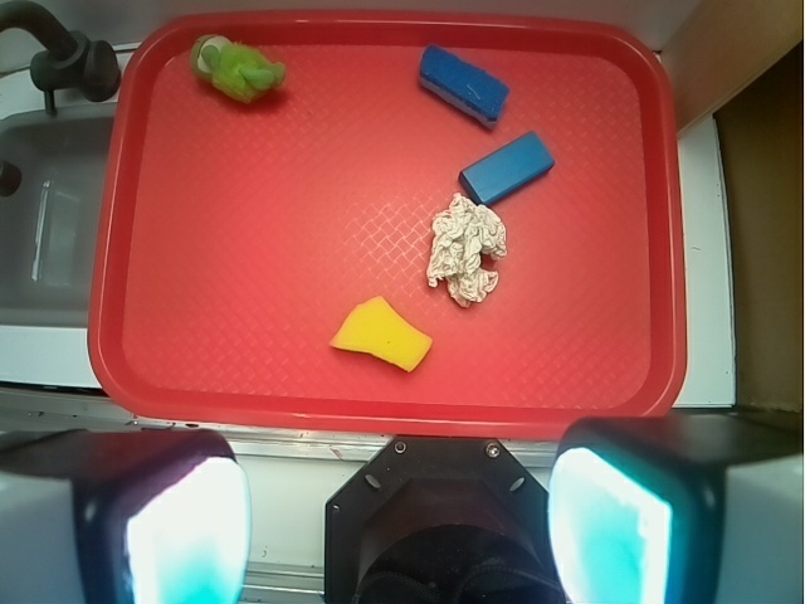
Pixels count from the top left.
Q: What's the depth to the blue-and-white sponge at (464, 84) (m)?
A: Approximately 0.29 m.
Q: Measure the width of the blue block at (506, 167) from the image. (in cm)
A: Around 3 cm across.
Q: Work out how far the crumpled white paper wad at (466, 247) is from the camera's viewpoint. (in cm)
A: I'd estimate 26 cm.
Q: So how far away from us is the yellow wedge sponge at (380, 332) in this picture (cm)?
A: The depth is 27 cm.
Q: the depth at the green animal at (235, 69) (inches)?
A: I'd estimate 11 in.
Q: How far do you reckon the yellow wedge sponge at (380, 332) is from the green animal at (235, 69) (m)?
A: approx 0.21 m
